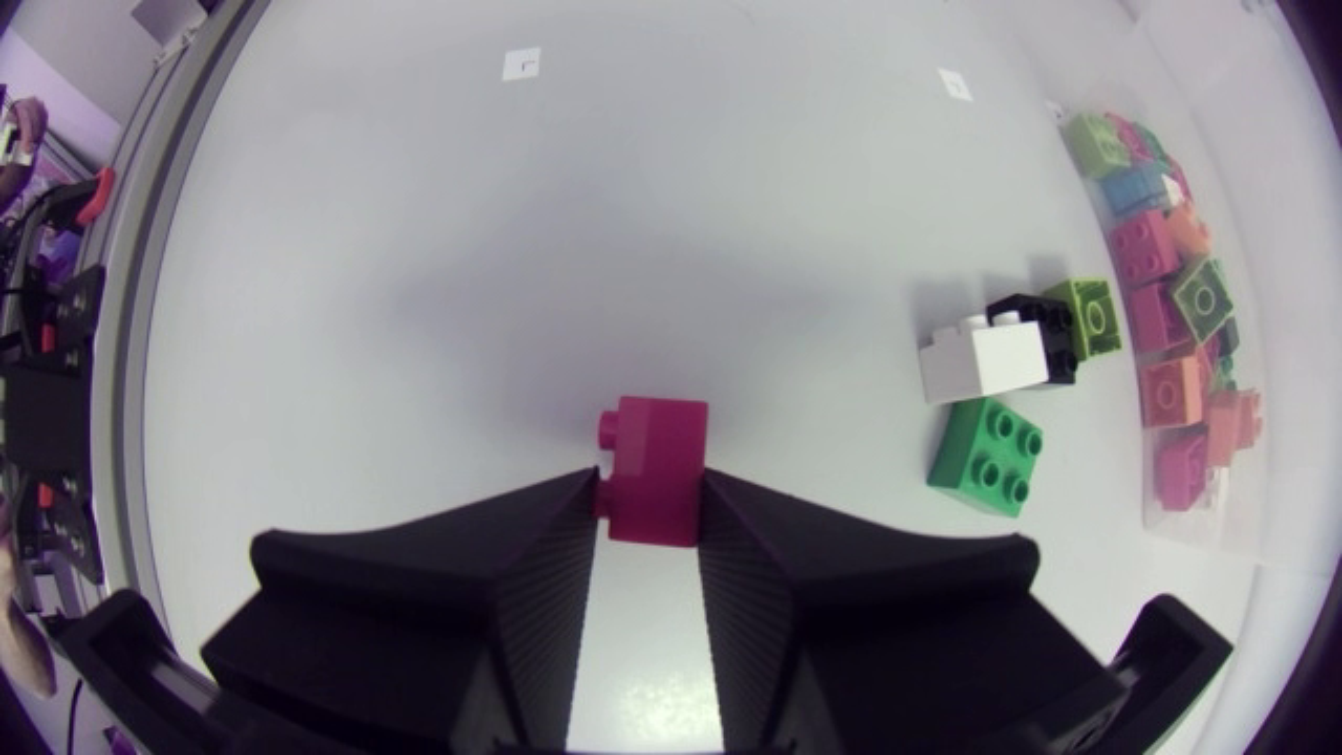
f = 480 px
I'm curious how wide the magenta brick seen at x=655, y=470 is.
Roughly 2.1 centimetres.
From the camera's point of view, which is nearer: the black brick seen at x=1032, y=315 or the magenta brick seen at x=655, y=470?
It looks like the magenta brick is nearer.
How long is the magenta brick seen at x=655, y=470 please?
Somewhere around 3.2 centimetres.
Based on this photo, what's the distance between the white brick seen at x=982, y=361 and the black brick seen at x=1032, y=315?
Just about 4.3 centimetres.
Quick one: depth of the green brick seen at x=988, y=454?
The camera is 11.9 centimetres from the green brick seen at x=988, y=454.
